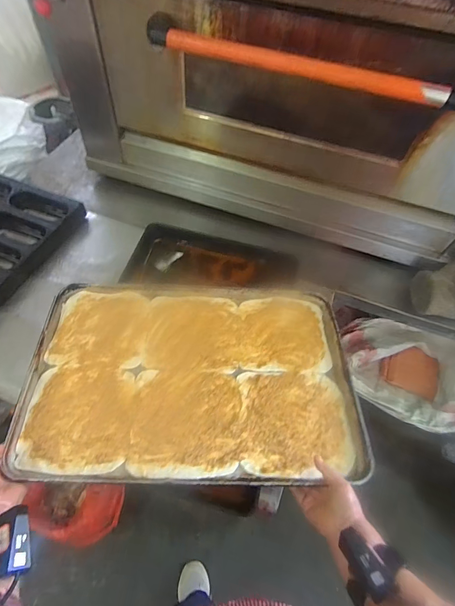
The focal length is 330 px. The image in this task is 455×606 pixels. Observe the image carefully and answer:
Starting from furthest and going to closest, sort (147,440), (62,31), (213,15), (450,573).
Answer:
(450,573), (62,31), (213,15), (147,440)

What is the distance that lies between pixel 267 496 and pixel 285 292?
42.5cm

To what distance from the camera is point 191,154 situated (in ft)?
3.204

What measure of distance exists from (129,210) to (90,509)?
3.104 ft

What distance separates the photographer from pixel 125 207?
3.643 ft

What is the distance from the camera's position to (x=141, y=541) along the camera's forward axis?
1101mm

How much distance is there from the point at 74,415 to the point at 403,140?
0.858 m

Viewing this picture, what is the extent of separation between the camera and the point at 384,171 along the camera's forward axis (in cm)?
81.5

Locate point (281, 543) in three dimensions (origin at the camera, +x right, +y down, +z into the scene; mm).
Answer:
(183, 826, 1087)

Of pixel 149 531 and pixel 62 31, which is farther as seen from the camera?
pixel 149 531

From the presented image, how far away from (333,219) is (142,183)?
0.617m

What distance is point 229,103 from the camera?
815 mm

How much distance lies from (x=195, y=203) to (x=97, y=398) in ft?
2.568

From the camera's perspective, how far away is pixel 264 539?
1.106 meters

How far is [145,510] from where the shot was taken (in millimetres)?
1141

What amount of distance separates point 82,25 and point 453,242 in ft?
3.357

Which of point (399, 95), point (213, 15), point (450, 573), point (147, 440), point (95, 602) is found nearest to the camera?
point (147, 440)

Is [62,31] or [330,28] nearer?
[330,28]

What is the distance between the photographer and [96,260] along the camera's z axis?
895mm

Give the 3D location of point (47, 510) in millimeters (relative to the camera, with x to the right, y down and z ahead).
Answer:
(-579, 668, 982)

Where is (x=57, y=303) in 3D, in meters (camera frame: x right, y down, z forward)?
(-0.365, 0.003, 0.689)

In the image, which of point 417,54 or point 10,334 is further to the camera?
point 10,334

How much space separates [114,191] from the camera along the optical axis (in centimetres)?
109.8
